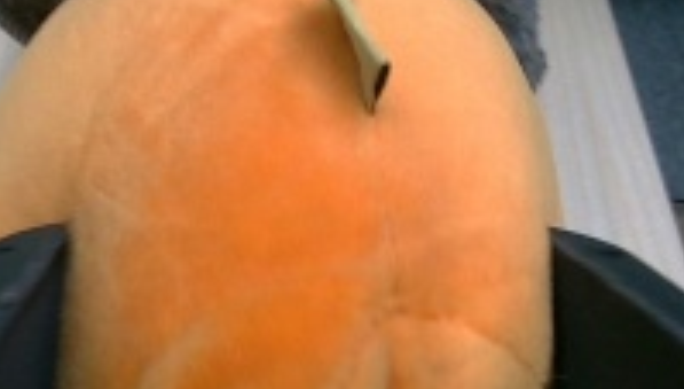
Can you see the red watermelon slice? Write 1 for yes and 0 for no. 0
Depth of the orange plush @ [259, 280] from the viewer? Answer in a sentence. The camera depth at the orange plush @ [259, 280] is 8.0 cm.
